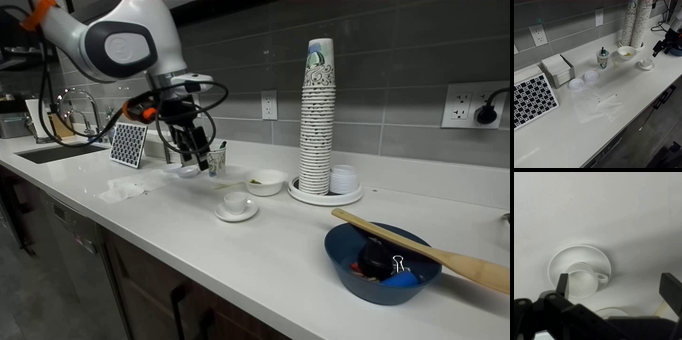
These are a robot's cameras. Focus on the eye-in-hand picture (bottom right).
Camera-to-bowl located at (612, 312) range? 15.5 inches.
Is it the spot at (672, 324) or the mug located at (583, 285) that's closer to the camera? The spot at (672, 324).
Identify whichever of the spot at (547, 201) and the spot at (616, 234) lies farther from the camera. The spot at (616, 234).
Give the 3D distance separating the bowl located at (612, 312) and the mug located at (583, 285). 4.6 inches.
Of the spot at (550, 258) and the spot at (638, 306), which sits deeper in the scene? The spot at (638, 306).
